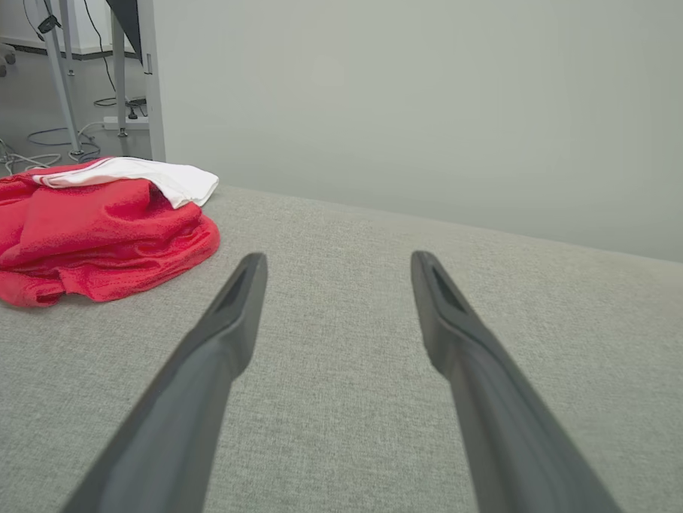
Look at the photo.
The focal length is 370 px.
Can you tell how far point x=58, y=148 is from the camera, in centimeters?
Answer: Roughly 125.8 cm
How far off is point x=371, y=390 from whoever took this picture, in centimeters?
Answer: Roughly 23.8 cm
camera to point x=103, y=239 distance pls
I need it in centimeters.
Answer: Roughly 25.2 cm
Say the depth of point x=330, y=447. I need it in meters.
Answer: Roughly 0.207 m
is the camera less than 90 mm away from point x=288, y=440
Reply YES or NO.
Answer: NO
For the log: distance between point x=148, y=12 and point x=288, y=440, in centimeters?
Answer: Roughly 68.3 cm
